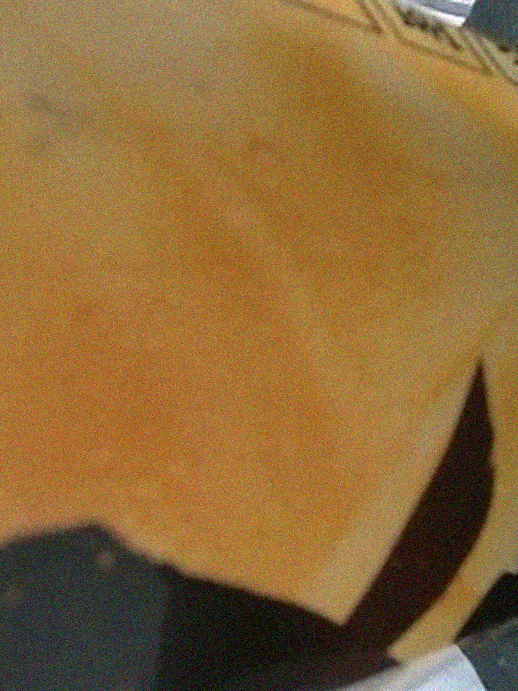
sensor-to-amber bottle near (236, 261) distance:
47 mm
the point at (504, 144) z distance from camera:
62 mm
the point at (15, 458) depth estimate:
41 mm
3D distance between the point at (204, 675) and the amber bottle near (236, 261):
24 mm
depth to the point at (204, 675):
48 mm
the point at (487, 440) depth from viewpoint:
58 mm
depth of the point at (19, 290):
41 mm
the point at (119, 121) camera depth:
45 mm
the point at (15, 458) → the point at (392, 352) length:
24 mm
